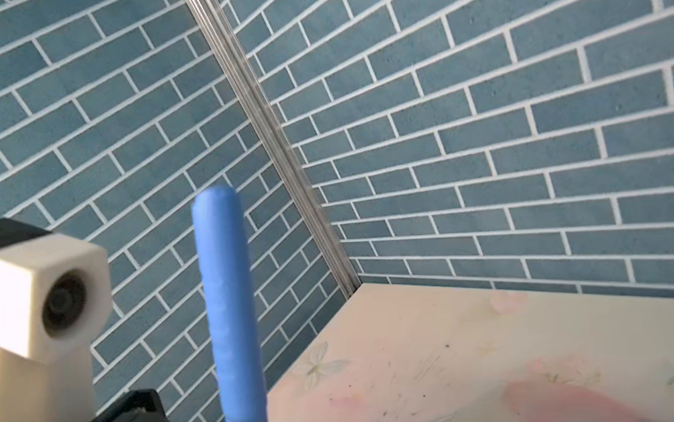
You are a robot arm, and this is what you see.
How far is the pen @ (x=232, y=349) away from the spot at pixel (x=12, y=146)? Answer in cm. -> 64.1cm
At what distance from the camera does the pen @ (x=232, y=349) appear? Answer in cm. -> 10.0cm
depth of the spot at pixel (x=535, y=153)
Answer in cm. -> 58.1cm
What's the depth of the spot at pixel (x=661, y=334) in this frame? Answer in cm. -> 51.8cm
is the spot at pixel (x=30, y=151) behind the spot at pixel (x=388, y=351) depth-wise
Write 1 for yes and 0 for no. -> 0
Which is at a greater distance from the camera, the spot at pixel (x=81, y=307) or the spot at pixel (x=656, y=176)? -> the spot at pixel (x=656, y=176)
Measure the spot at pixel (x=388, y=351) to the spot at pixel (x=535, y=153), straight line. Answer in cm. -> 33.3cm
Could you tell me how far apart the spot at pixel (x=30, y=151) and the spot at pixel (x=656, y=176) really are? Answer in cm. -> 76.2cm
